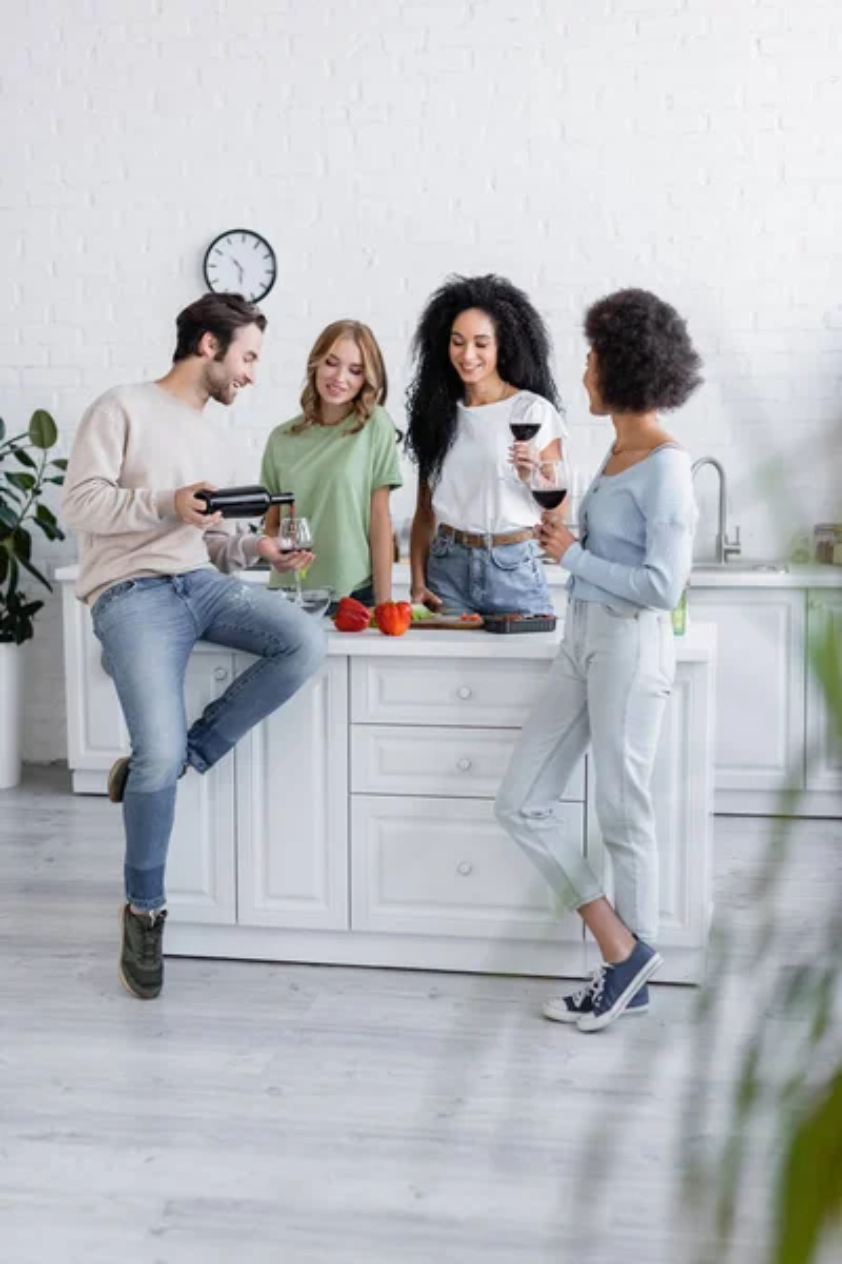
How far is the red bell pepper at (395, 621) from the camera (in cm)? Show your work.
Opposite edges: (373, 618), (412, 618)
Actual size: about 8.4 cm
Size in the image = 412 - 373 = 39 px
Focal length: about 1580 px
Distance = focal length * actual size / size in the image = 1580 * 8.4 / 39 = 340.3 cm
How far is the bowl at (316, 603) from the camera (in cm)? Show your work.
Opposite edges: (292, 600), (334, 598)
Actual size: about 9.6 cm
Size in the image = sqrt((334 - 292)^2 + (600 - 598)^2) = 42 px
Distance = focal length * actual size / size in the image = 1580 * 9.6 / 42 = 361.1 cm
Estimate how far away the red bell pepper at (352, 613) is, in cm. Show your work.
Opposite edges: (333, 615), (371, 615)
Actual size: about 8.6 cm
Size in the image = 371 - 333 = 38 px
Distance = focal length * actual size / size in the image = 1580 * 8.6 / 38 = 357.6 cm
